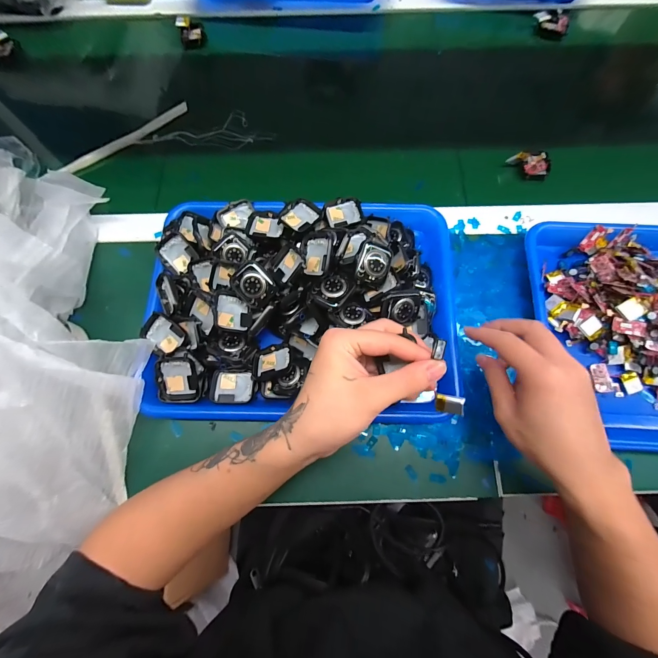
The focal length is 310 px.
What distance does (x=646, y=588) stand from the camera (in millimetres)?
225

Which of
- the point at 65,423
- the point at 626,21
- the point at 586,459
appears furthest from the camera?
the point at 626,21

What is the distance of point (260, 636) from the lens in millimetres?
287

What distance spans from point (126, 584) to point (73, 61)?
0.802 m

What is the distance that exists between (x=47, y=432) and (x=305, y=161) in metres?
0.534

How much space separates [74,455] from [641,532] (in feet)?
1.542

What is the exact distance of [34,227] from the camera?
0.325 m

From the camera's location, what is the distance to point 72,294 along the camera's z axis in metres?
0.357

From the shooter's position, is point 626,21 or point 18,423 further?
point 626,21

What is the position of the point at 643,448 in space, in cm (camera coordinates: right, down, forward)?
(32.8, 12.5, 30.6)

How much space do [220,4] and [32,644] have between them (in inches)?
31.04

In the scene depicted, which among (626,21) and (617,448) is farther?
(626,21)

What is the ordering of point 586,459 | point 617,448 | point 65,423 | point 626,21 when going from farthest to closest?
point 626,21, point 617,448, point 65,423, point 586,459

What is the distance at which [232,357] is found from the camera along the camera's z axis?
29.8 cm

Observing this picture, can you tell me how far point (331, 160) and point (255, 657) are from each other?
67.7 cm

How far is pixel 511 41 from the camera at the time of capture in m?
0.524

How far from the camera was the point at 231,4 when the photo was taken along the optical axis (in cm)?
51.0

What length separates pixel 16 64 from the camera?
1.733ft

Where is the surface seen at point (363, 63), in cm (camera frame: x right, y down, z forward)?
(10.1, -73.7, 85.8)

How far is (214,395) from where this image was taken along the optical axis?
1.043ft

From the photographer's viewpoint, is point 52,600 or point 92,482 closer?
point 52,600

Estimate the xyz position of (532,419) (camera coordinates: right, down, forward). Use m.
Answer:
(0.157, 0.070, 0.229)

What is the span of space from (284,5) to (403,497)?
0.750 metres
